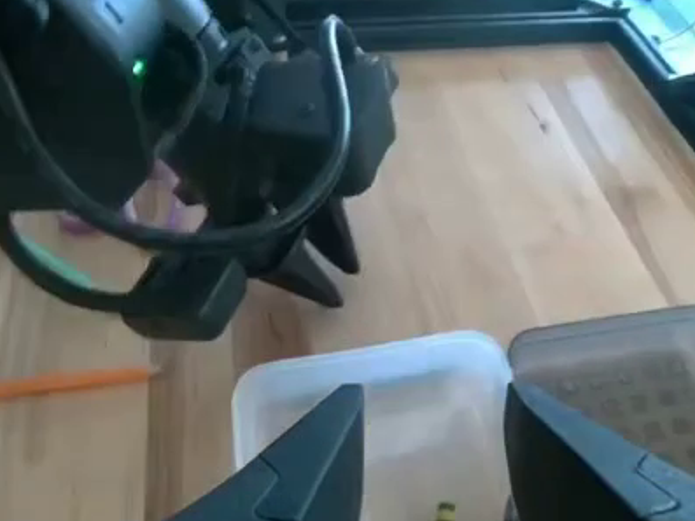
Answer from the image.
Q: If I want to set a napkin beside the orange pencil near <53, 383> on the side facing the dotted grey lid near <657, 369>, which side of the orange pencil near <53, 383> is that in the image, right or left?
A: right
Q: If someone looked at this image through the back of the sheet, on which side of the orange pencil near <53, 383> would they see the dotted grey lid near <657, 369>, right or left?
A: left
